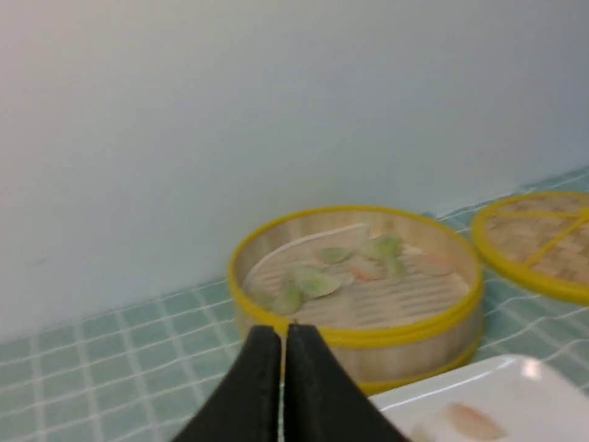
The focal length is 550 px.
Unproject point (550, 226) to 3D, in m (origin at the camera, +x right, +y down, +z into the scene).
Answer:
(0.313, 0.007, 0.699)

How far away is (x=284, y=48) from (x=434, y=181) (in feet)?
0.993

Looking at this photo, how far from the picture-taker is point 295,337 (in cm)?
10.6

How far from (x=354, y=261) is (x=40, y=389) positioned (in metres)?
0.351

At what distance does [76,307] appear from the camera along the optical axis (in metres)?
0.626

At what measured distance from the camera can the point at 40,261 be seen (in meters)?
0.585

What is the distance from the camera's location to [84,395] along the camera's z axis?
0.517 metres

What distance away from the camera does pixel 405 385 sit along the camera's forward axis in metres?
0.497

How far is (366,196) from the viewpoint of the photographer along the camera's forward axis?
743mm

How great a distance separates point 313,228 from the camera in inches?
26.97

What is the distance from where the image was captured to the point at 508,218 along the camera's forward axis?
733mm

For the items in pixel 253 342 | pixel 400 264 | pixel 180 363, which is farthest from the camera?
pixel 400 264

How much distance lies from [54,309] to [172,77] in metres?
0.291

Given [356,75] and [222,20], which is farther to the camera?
[356,75]

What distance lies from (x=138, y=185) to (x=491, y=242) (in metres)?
0.428

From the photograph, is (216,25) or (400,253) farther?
(400,253)

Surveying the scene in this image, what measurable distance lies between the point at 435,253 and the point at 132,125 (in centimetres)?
36.5

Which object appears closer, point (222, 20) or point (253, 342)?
point (253, 342)

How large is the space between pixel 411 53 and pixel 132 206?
0.380 metres

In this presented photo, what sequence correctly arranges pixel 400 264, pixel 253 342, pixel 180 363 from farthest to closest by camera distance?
1. pixel 400 264
2. pixel 180 363
3. pixel 253 342

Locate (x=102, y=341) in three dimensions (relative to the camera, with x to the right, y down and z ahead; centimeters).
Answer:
(-20.7, 13.0, 58.9)

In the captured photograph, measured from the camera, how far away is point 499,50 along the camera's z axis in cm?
74.2

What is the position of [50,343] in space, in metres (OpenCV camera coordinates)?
(-0.265, 0.133, 0.591)
